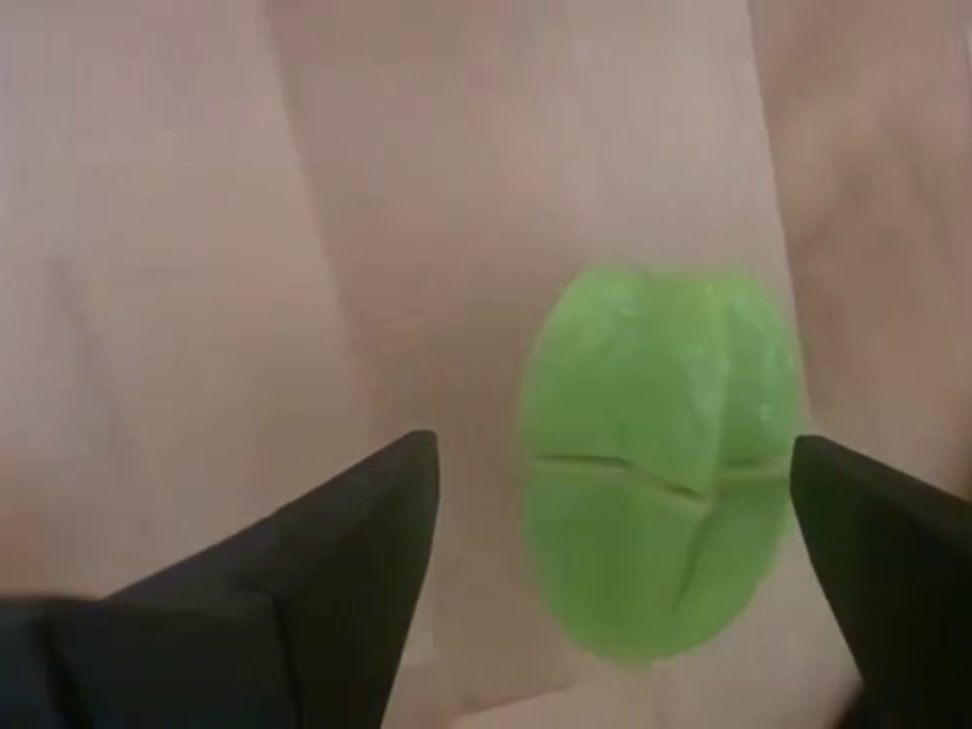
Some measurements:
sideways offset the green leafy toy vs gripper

Something like 0.6 cm to the right.

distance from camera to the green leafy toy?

11.0 cm.

